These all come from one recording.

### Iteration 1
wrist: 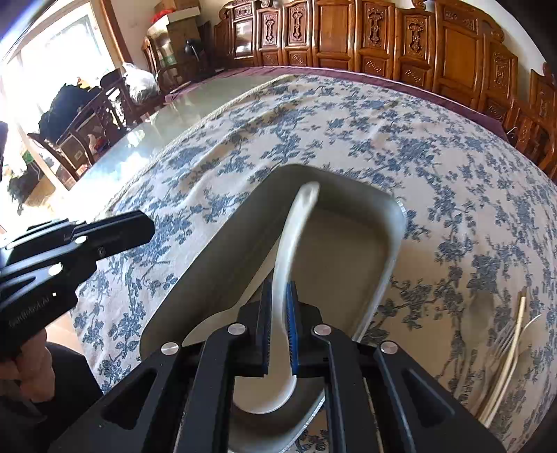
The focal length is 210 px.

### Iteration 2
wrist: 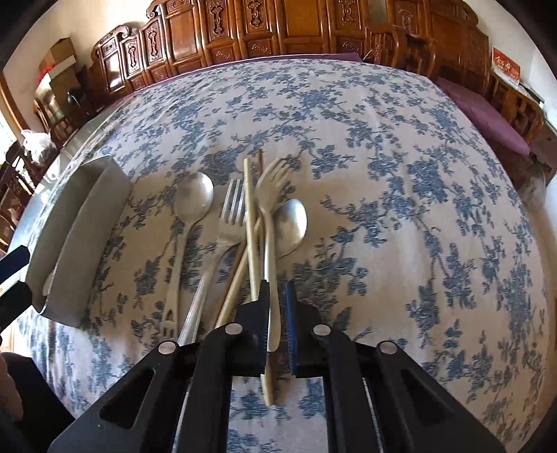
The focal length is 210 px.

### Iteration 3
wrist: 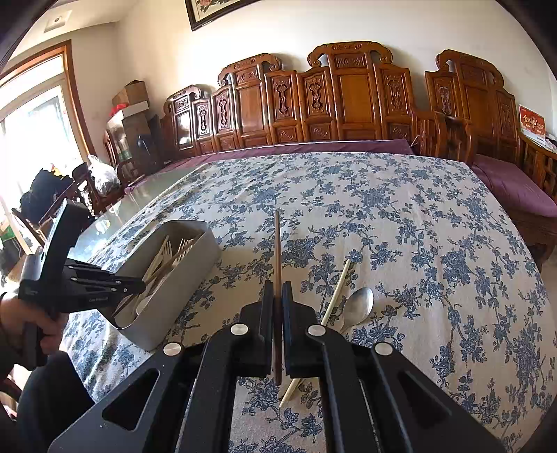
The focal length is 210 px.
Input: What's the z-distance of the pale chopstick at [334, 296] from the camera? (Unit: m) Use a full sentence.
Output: The depth of the pale chopstick at [334, 296] is 0.228 metres.
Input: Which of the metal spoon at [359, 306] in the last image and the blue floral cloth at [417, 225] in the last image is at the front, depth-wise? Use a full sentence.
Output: When the metal spoon at [359, 306] in the last image and the blue floral cloth at [417, 225] in the last image are compared by distance to the camera, the closer is the metal spoon.
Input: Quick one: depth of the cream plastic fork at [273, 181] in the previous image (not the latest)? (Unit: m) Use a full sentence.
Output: The range from the camera to the cream plastic fork at [273, 181] in the previous image (not the latest) is 0.189 metres.
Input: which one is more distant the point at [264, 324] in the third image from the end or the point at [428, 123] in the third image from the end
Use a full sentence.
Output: Between the point at [264, 324] in the third image from the end and the point at [428, 123] in the third image from the end, the greater distance from the camera belongs to the point at [428, 123] in the third image from the end.
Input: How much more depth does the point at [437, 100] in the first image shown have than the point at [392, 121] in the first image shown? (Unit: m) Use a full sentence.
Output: Taking the point at [392, 121] in the first image shown as the reference, the point at [437, 100] in the first image shown is farther away by 0.295 metres.
